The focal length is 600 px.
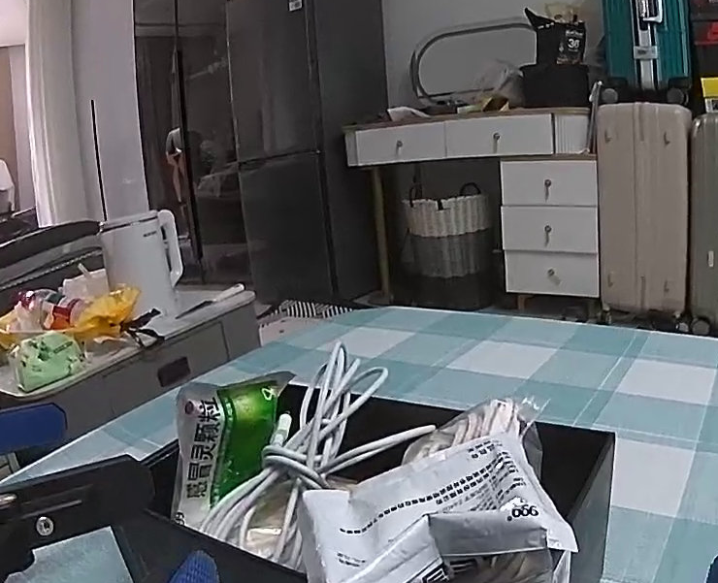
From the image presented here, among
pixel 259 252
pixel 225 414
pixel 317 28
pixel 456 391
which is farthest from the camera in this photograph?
pixel 259 252

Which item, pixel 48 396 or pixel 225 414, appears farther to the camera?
pixel 48 396

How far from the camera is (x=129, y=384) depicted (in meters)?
1.01

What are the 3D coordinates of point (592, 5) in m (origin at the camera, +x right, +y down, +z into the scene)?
(0.865, -1.188, 2.070)

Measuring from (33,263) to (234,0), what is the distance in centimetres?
146.1

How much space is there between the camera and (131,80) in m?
3.08

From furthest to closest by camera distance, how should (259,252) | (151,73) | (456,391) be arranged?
1. (151,73)
2. (259,252)
3. (456,391)

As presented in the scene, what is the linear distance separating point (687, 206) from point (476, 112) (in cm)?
79.6

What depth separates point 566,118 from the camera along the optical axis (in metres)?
1.86

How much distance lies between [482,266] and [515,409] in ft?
6.72

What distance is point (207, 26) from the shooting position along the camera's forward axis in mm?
2728

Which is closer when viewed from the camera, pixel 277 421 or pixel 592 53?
pixel 277 421

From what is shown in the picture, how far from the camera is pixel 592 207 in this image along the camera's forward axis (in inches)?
73.01

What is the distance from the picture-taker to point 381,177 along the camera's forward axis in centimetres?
241.1

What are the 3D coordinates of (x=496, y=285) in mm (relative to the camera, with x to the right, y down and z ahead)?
(524, -26, 2250)

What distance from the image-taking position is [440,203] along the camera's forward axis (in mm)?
2143

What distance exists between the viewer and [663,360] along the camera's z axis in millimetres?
465

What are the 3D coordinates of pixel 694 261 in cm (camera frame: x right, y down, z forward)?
(104.9, -12.6, 168.0)

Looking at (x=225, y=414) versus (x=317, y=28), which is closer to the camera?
(x=225, y=414)

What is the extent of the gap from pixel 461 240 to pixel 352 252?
53.2 centimetres

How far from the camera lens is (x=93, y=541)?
30.1 centimetres

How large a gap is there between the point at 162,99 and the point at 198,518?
3.20 m

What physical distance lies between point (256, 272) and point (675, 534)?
2.62 metres
